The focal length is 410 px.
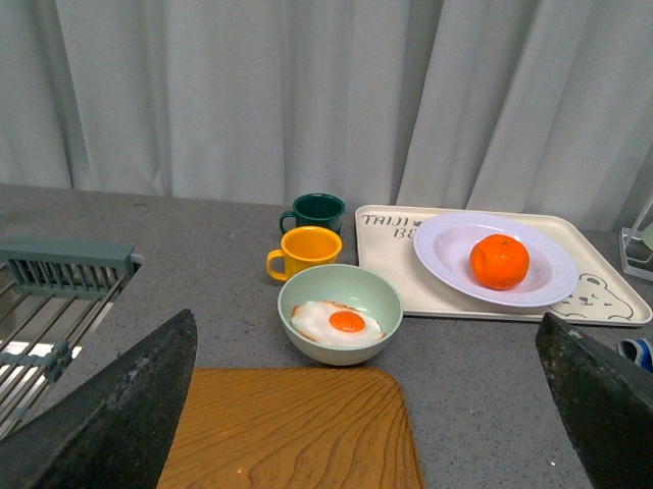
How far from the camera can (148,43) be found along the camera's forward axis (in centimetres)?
60.0

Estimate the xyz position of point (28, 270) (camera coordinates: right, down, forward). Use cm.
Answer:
(-44.7, 3.0, 60.6)

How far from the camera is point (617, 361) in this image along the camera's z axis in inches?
3.08

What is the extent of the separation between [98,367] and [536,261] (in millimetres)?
593

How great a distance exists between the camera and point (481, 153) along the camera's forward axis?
670 millimetres

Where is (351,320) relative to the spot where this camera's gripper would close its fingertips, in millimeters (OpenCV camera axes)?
(18, 59, 354)

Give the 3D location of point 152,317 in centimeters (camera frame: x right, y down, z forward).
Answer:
(-20.6, 7.9, 48.3)

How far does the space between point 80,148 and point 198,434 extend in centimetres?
59.2

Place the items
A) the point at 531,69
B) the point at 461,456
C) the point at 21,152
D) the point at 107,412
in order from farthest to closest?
the point at 21,152 → the point at 531,69 → the point at 461,456 → the point at 107,412

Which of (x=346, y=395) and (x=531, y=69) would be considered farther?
(x=531, y=69)

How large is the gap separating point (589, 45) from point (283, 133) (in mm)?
457

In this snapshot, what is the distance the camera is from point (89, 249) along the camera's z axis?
58.5 cm

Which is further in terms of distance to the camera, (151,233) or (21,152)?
(21,152)

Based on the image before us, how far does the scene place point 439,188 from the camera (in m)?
0.698

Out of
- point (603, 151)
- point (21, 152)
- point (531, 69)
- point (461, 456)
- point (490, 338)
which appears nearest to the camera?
point (461, 456)

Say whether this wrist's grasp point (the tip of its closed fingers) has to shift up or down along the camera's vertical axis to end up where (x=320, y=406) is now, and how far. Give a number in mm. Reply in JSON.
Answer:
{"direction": "down", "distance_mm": 126}

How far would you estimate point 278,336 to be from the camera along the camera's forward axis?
18.21 inches

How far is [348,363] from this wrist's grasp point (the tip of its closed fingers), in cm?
31.4

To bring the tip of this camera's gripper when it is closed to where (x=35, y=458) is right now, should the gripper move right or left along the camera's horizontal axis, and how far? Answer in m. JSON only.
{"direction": "left", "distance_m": 0.051}

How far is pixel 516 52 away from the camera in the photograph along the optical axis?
1.901 ft

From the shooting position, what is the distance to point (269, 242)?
0.626 metres

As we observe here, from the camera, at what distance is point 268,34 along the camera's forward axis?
57.0cm

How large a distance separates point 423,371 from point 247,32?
50.6 centimetres

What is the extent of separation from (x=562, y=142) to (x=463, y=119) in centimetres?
16.7

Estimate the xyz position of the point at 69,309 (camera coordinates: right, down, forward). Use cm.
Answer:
(-37.1, 8.5, 58.6)

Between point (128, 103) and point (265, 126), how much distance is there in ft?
0.723

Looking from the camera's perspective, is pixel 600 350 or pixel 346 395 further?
pixel 346 395
